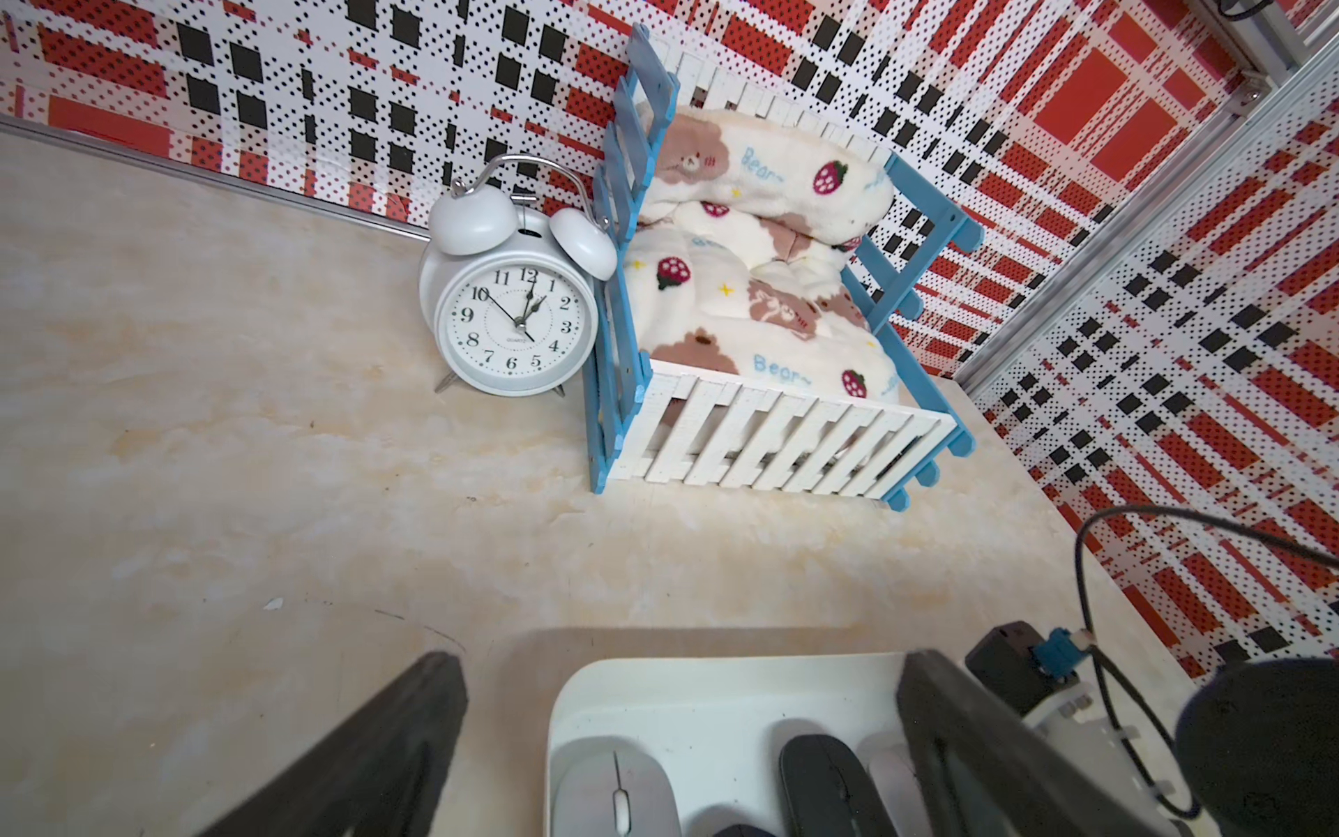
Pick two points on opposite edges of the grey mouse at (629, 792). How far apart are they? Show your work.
True size: about 5.2 cm
Opposite edges: (556, 792), (671, 792)
Size in pixels = 671 - 556 = 115 px
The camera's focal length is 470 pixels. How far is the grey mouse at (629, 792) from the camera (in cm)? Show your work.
Depth = focal length * true size / size in pixels = 470 * 5.2 / 115 = 21.3 cm
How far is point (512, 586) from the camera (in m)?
0.266
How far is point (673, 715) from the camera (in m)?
0.254
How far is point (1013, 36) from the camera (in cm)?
46.1
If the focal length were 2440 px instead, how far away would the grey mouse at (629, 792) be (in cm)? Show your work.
Depth = focal length * true size / size in pixels = 2440 * 5.2 / 115 = 110.3 cm
